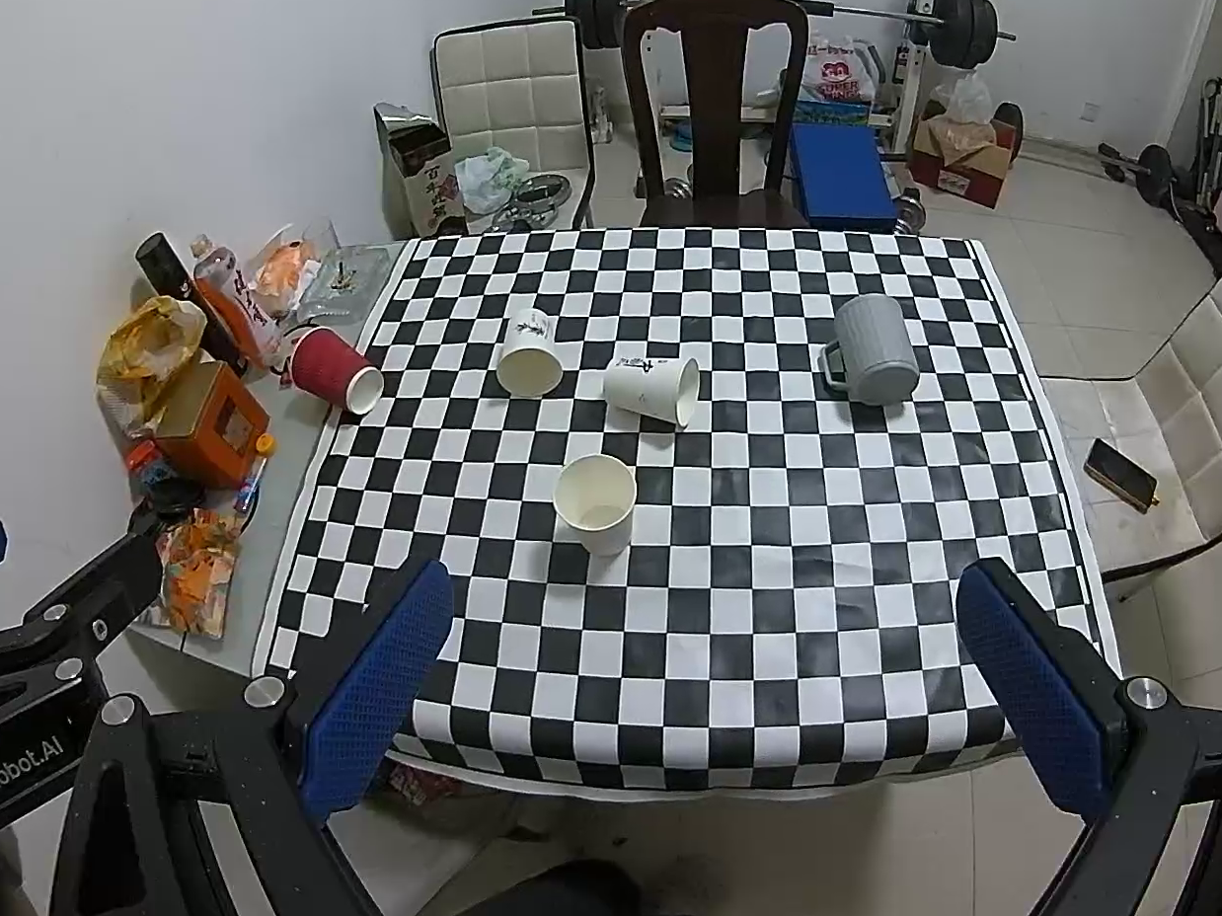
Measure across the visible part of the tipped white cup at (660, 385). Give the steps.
Actual size ≈ 10.2 cm
Opposite edges: (605, 369), (698, 396)
Apparent size = √((698 - 605)² + (396 - 369)²) = 97 px
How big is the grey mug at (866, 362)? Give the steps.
Actual size ≈ 12.4 cm
Opposite edges: (848, 301), (880, 406)
Apparent size = √((880 - 848)² + (406 - 301)²) = 110 px
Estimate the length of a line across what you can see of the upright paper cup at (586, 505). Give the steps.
Actual size ≈ 7.4 cm
Opposite edges: (553, 502), (634, 511)
Apparent size = √((634 - 553)² + (511 - 502)²) = 81 px
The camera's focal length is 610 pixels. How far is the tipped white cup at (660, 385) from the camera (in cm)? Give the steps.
Distance = focal length · actual size / apparent size = 610 · 10.2 / 97 = 64.1 cm
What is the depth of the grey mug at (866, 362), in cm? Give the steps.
Distance = focal length · actual size / apparent size = 610 · 12.4 / 110 = 68.8 cm
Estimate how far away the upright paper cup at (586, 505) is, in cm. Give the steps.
Distance = focal length · actual size / apparent size = 610 · 7.4 / 81 = 55.7 cm
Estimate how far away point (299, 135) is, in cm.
79.9
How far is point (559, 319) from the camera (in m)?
0.732
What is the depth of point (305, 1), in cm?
71.4
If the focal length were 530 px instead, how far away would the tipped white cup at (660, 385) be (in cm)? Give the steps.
Distance = focal length · actual size / apparent size = 530 · 10.2 / 97 = 55.7 cm
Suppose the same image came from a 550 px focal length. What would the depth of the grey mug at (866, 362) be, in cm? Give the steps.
Distance = focal length · actual size / apparent size = 550 · 12.4 / 110 = 62.0 cm
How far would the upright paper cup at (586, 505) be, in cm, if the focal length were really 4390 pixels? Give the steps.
Distance = focal length · actual size / apparent size = 4390 · 7.4 / 81 = 401.1 cm
